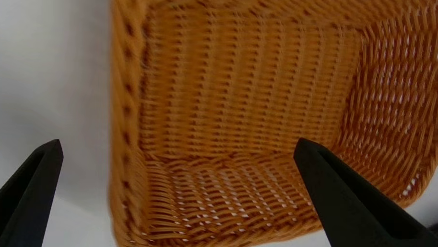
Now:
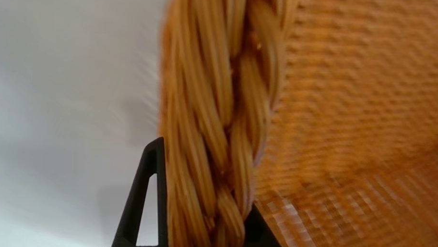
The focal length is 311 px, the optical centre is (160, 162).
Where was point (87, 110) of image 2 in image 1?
[97, 88]
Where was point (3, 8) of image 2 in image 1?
[49, 20]
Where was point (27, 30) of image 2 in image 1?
[62, 33]
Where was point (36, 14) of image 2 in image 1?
[68, 24]
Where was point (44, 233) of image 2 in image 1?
[64, 188]
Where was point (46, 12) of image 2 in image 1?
[74, 23]
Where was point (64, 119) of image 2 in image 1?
[81, 94]
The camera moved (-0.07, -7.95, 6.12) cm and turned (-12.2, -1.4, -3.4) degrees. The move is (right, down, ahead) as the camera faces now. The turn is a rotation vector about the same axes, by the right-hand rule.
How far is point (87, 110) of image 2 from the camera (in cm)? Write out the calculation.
In image 1: (97, 88)
Lens distortion: small
Without the rotation = (97, 88) rotated by (12.2, 1.4, 3.4) degrees = (107, 10)
Disparity in y = 10 - 110 = -100 px
Pixels from centre = 10 - 162 = -152 px
Depth = (focal length * move down - pixels from centre * move ahead) / disparity = (311 * (-7.95) - (-152) * 6.12) / (-100) = (-2472.45 - (-930.24)) / (-100) = -1542.21 / (-100) = 15.4 cm
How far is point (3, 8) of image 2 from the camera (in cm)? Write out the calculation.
In image 1: (49, 20)
Lens distortion: small
Without the rotation = (49, 20) rotated by (12.2, 1.4, 3.4) degrees = (55, -76)
Disparity in y = -76 - 8 = -84 px
Pixels from centre = -76 - 162 = -238 px
Depth = (focal length * move down - pixels from centre * move ahead) / disparity = (311 * (-7.95) - (-238) * 6.12) / (-84) = (-2472.45 - (-1456.56)) / (-84) = -1015.89 / (-84) = 12.1 cm
